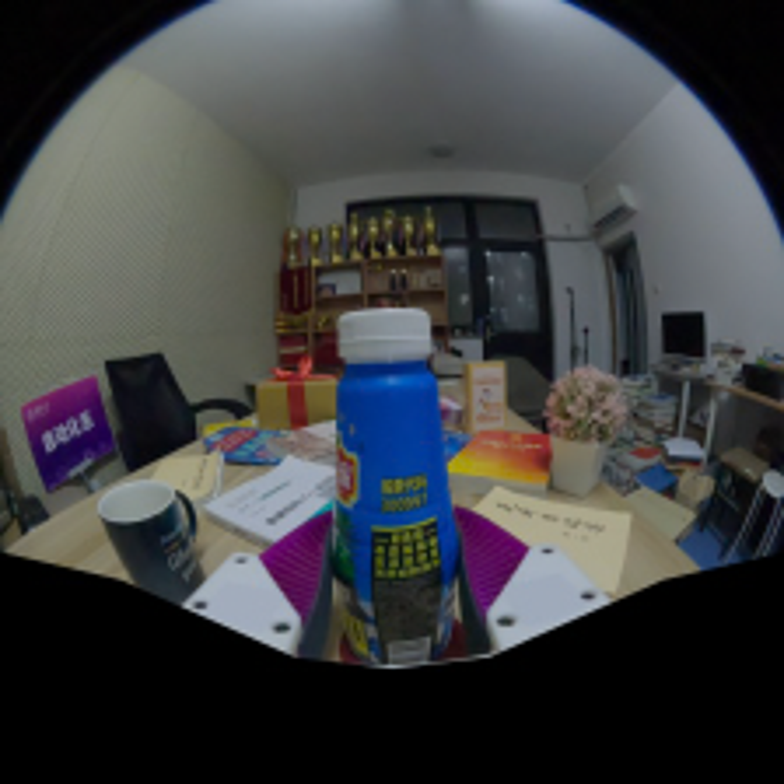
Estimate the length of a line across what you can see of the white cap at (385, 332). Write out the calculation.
True size: about 1.7 cm
Edge pixels: (385, 309), (385, 362)
Size in the image = 362 - 309 = 53 px
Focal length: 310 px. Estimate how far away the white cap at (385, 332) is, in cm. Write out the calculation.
Distance from the camera = focal length * true size / size in the image = 310 * 1.7 / 53 = 9.9 cm
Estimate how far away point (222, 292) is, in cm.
219.3
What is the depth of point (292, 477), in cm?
40.7
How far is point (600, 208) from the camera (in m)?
2.319
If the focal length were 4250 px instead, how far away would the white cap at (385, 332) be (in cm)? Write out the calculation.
Distance from the camera = focal length * true size / size in the image = 4250 * 1.7 / 53 = 136.3 cm
